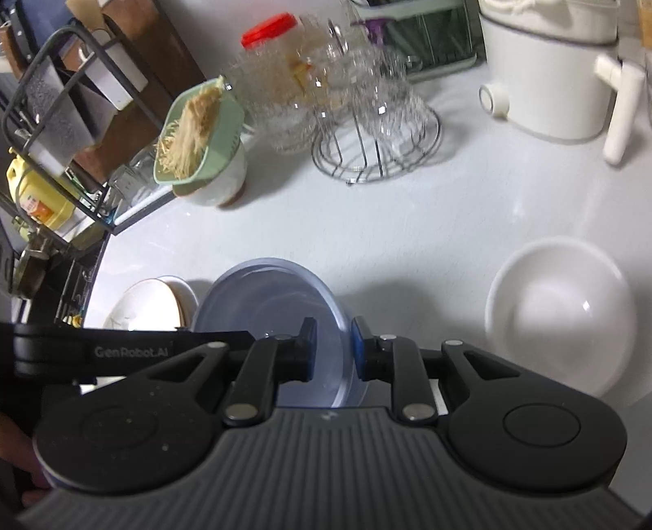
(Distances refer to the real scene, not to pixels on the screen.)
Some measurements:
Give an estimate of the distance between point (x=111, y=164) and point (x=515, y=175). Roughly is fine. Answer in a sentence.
The actual distance between point (x=111, y=164) and point (x=515, y=175) is close to 27 inches.

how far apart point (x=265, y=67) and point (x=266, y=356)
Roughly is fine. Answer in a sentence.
Point (x=266, y=356) lies at a distance from point (x=265, y=67) of about 14 inches.

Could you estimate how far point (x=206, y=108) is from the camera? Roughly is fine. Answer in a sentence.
The depth of point (x=206, y=108) is 11 inches.

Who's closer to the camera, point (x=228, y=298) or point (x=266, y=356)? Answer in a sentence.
Of point (x=228, y=298) and point (x=266, y=356), the lower depth value goes to point (x=266, y=356).

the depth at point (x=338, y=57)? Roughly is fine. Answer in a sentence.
From the lens, point (x=338, y=57) is about 11 inches away.

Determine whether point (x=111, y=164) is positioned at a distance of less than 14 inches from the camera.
No.

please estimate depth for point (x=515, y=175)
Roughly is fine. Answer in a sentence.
Along the camera's viewing axis, point (x=515, y=175) is 10 inches out.

